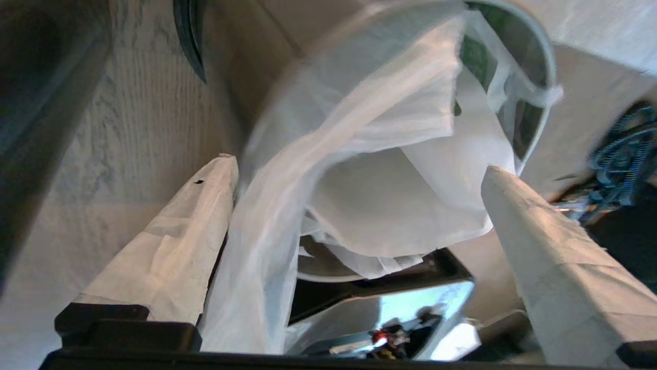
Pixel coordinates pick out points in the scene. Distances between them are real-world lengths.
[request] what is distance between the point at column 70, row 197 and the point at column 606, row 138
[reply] About 121.1 cm.
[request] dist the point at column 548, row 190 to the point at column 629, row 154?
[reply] About 22.0 cm.
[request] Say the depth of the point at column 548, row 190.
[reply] About 97.5 cm.
